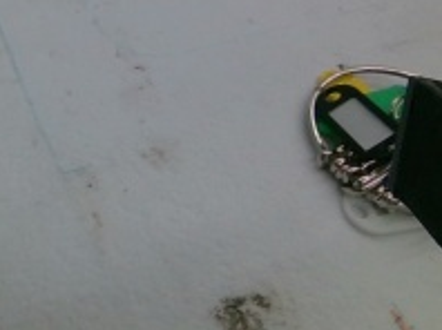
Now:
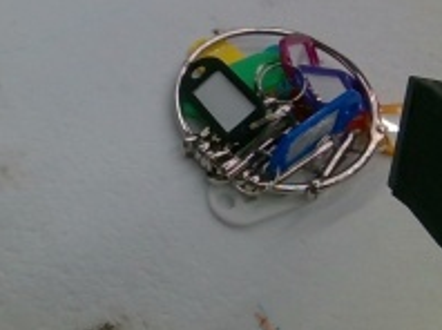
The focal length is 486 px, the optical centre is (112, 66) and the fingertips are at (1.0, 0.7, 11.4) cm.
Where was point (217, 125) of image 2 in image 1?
[354, 144]
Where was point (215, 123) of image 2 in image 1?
[352, 142]
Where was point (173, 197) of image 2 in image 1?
[310, 200]
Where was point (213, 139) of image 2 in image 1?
[348, 155]
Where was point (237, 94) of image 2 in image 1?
[375, 119]
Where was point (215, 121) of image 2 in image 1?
[352, 140]
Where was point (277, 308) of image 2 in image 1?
[411, 310]
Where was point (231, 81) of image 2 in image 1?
[368, 107]
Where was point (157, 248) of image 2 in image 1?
[298, 240]
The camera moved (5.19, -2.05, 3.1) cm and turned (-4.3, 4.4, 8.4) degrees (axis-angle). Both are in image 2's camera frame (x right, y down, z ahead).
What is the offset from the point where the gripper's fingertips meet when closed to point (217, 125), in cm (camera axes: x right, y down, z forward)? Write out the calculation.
Match in image 1: (354, 144)
Lens distortion: small
With the camera's turn undone = (354, 144) rotated by (4.3, -4.4, -8.4) degrees = (314, 73)
Disparity in x = 314 − 217 = 97 px
Pixels from centre = 314 − 112 = 202 px
Depth = (focal length × move right − pixels from centre × move ahead) ÷ disparity = (486 × 5.19 − 202 × 3.1) ÷ 97 = (2522.34 − 626.2) ÷ 97 = 1896.14 ÷ 97 = 19.5 cm
Right of the camera = (x − centre x) × depth ÷ focal length = (217 − 112) × 19.5 ÷ 486 = 4.2 cm
Down from the camera = (y − centre y) × depth ÷ focal length = (125 − 66) × 19.5 ÷ 486 = 2.4 cm
Offset = (right, down, depth) − fingertips = (4.2, 2.4, 19.5) − (1.0, 0.7, 11.4) = (3.2, 1.7, 8.1) cm
Between the fingers? no
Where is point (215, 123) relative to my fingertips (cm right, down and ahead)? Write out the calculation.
Match in image 1: (352, 142)
Lens distortion: small
With the camera's turn undone = (352, 142) rotated by (4.3, -4.4, -8.4) degrees = (311, 72)
Disparity in x = 311 − 215 = 96 px
Pixels from centre = 311 − 112 = 199 px
Depth = (focal length × move right − pixels from centre × move ahead) ÷ disparity = (486 × 5.19 − 199 × 3.1) ÷ 96 = (2522.34 − 616.9) ÷ 96 = 1905.44 ÷ 96 = 19.8 cm
Right of the camera = (x − centre x) × depth ÷ focal length = (215 − 112) × 19.8 ÷ 486 = 4.2 cm
Down from the camera = (y − centre y) × depth ÷ focal length = (123 − 66) × 19.8 ÷ 486 = 2.3 cm
Offset = (right, down, depth) − fingertips = (4.2, 2.3, 19.8) − (1.0, 0.7, 11.4) = (3.2, 1.6, 8.4) cm
Between the fingers? no
